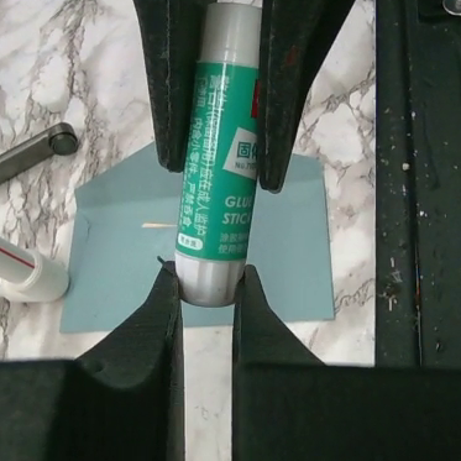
Prompt: I'd like the distance from the camera to the glue stick. No need to be exact. Spell it out.
Response: Twelve centimetres.

Prompt: Along its longest axis, how long is the glue stick? No need to be exact. Spell it out.
Response: Seven centimetres.

Prompt: Wider than 3 centimetres? I mean the glue stick.
Response: No.

